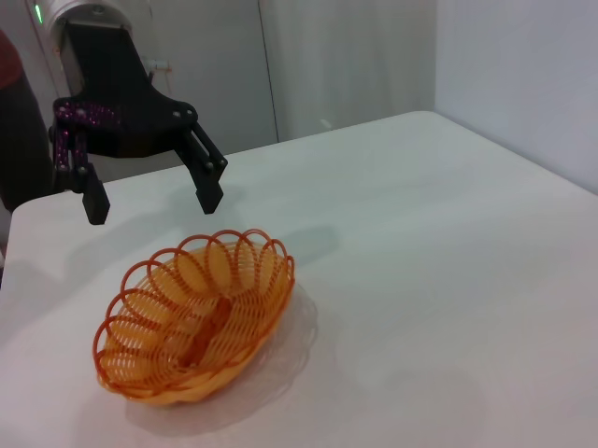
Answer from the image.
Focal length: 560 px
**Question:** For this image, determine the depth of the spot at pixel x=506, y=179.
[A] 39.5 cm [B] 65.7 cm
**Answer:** B

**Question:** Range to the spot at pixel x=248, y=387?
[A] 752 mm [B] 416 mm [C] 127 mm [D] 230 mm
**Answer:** B

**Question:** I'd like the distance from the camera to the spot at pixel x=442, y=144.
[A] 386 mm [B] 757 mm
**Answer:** B

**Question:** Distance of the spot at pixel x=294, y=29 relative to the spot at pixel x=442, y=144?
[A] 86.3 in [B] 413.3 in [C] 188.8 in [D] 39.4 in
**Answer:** D

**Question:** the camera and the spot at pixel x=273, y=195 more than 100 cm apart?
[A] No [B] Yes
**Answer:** A

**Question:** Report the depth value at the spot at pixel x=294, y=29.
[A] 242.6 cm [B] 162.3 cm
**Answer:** B

